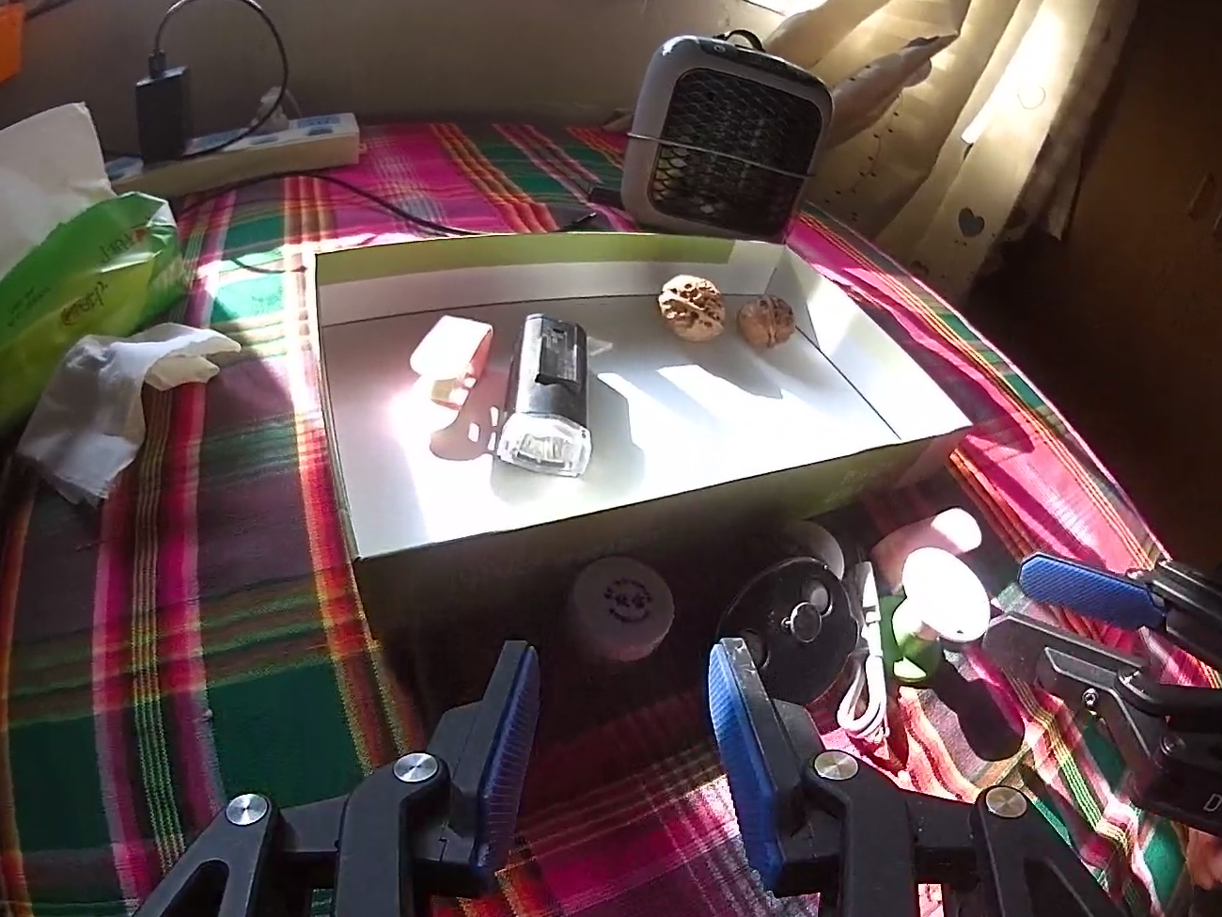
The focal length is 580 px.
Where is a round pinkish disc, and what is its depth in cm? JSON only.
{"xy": [620, 608], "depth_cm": 14.4}
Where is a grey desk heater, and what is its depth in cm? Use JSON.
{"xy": [727, 131], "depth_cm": 28.3}
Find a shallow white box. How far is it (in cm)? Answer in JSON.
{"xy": [614, 267], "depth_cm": 25.4}
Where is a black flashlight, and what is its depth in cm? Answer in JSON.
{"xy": [548, 389], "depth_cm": 18.0}
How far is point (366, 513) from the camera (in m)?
0.16
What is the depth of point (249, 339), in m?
0.20
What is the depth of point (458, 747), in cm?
8.3
